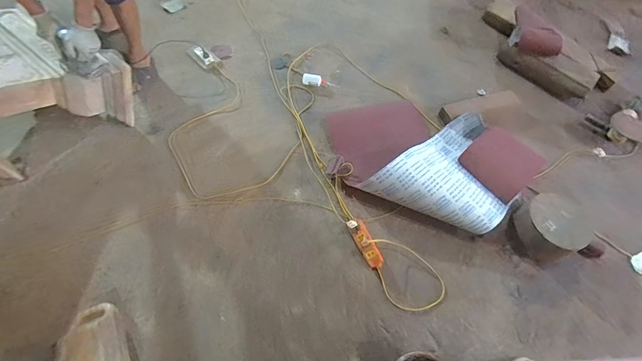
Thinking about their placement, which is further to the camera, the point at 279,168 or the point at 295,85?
the point at 295,85

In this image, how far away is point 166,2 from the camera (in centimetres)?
204.6

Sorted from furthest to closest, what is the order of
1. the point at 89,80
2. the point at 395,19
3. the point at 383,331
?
the point at 395,19, the point at 89,80, the point at 383,331

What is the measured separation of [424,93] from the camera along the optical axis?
198.5 centimetres

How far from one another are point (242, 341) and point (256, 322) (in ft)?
0.252

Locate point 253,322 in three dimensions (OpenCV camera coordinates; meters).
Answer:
(-0.243, 0.514, 1.247)

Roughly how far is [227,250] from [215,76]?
0.919m

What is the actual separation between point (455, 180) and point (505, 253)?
0.352 m

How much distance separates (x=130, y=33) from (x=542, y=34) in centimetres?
203.6

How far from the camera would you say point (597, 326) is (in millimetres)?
1288

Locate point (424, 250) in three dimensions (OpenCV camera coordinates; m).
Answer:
(0.412, 0.278, 1.377)

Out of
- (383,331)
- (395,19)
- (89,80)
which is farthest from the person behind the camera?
(395,19)

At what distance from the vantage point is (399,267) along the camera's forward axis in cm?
134.7

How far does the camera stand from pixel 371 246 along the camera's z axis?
1.339m

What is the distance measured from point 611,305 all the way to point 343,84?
1457mm

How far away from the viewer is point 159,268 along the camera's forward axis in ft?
4.362

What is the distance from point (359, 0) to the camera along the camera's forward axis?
2198 millimetres

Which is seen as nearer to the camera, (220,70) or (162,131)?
(162,131)

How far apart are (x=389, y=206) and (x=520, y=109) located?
3.044 ft

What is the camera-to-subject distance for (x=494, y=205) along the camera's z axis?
140.3cm

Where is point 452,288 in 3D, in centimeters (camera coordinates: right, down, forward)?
(50.2, 41.4, 132.1)

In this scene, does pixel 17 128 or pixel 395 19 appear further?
pixel 395 19

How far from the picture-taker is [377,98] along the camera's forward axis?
1748 mm
